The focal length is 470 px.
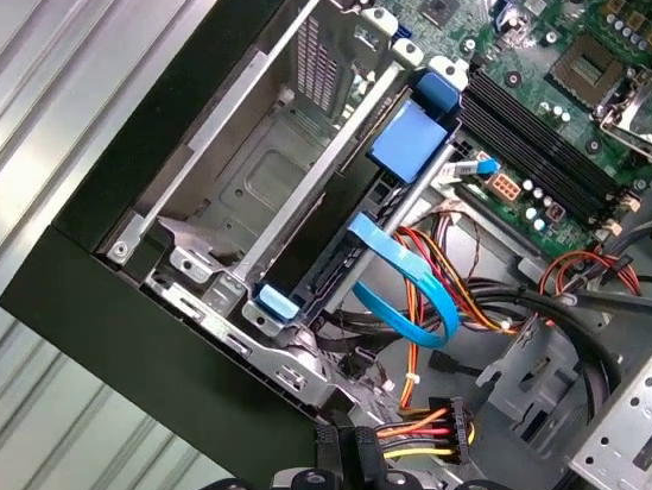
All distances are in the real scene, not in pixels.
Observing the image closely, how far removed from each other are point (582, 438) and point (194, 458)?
0.868 ft

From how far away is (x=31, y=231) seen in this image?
33.5 cm

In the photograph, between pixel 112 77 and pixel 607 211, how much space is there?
1.184ft

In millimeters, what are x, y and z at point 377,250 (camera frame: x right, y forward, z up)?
(20, 182, -2)

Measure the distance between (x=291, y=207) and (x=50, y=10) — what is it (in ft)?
0.917

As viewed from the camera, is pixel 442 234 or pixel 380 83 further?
pixel 442 234

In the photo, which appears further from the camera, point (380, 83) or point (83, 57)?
point (83, 57)

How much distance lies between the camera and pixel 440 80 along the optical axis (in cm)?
18.3

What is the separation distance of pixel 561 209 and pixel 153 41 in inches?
12.39

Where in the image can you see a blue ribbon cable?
(411, 263)

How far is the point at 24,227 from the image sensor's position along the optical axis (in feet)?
1.099

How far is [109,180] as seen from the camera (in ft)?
0.546

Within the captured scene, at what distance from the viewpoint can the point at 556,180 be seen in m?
0.332

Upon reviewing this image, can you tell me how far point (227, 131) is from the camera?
0.278 metres

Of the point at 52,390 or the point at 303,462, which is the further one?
the point at 52,390

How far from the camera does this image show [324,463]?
0.381 ft

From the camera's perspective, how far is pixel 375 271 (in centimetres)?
34.4

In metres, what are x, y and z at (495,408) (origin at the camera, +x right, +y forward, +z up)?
(0.114, 0.312, -0.110)

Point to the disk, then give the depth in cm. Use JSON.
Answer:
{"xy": [329, 261], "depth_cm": 19.2}
